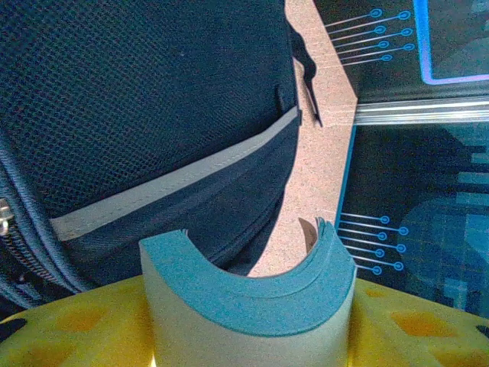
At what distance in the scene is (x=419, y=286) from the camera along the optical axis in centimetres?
57.6

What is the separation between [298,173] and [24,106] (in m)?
0.416

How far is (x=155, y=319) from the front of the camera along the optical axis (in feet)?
0.241

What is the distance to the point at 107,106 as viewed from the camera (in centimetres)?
12.0

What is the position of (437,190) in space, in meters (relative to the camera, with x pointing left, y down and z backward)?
(-0.401, 0.014, -0.613)

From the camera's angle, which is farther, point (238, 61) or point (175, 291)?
point (238, 61)

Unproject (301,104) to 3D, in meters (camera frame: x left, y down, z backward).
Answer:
(-0.090, -0.123, -0.471)

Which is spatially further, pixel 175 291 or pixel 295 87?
pixel 295 87

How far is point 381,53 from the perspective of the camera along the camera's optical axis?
555mm

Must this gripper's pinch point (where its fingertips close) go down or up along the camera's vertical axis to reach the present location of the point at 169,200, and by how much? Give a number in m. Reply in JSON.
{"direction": "up", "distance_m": 0.026}

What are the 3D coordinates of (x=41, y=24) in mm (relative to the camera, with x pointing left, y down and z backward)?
(69, -54, -99)

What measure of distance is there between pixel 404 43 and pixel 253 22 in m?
0.434

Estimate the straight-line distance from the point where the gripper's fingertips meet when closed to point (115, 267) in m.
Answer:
0.066

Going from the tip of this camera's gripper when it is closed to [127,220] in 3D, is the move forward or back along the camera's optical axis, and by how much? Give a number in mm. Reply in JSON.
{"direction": "forward", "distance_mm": 32}

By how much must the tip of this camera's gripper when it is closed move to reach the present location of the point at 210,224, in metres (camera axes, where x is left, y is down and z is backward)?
(0.022, -0.010, -0.085)

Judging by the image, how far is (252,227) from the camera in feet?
0.791

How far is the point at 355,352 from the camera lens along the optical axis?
0.076 meters

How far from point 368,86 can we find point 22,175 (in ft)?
2.275

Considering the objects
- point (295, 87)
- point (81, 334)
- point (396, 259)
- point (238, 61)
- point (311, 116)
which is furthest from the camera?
point (396, 259)

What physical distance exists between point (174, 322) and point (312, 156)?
48.0cm

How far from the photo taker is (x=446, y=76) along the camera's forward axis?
56.9 cm

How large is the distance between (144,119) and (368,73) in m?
0.603

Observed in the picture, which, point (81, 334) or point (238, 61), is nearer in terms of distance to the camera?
point (81, 334)

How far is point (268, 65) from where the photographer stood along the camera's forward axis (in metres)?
0.231

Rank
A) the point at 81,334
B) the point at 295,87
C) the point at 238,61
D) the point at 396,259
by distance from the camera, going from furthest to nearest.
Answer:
the point at 396,259 → the point at 295,87 → the point at 238,61 → the point at 81,334

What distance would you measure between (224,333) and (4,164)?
87 mm

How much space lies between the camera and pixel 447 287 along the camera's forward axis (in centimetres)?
55.2
